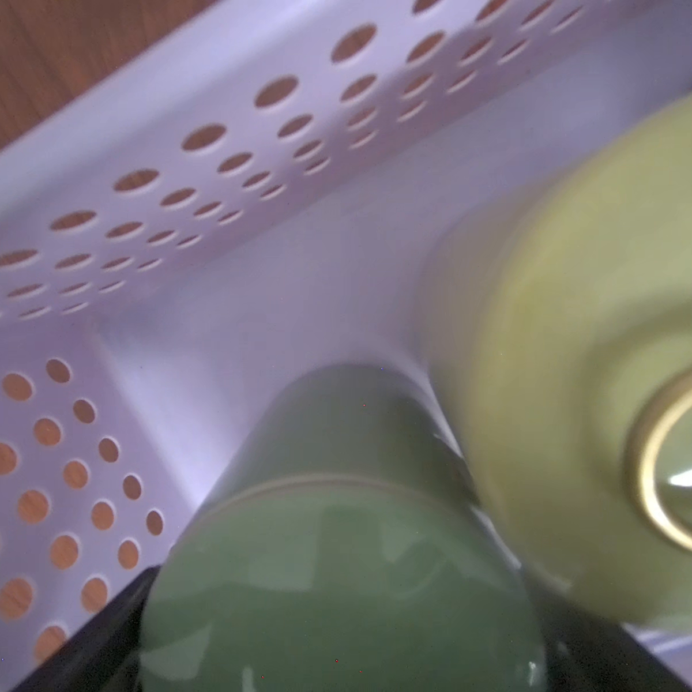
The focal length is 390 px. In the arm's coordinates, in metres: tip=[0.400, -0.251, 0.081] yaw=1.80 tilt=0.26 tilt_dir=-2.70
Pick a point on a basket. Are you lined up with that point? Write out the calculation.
Basket: at (56, 342)
Going straight down, the gripper lands at: (360, 449)
Offset right in the picture ≈ -0.109 m
Offset up in the picture ≈ 0.045 m
Picture right, in the arm's axes = (cos(yaw), sin(yaw)) = (cos(1.80), sin(1.80)) = (-0.227, 0.974)
Picture up, in the arm's axes = (-sin(yaw), cos(yaw)) = (-0.974, -0.227)
Move = offset right * picture right + offset up * picture up = -0.109 * (-0.227, 0.974) + 0.045 * (-0.974, -0.227) = (-0.019, -0.116) m
Goal = tip + move = (0.400, -0.251) + (-0.019, -0.116) = (0.381, -0.367) m
Distance to move = sqrt((-0.019)^2 + (-0.116)^2) = 0.118 m
Lined up (within 0.02 m)? 0.118 >= 0.02, so no
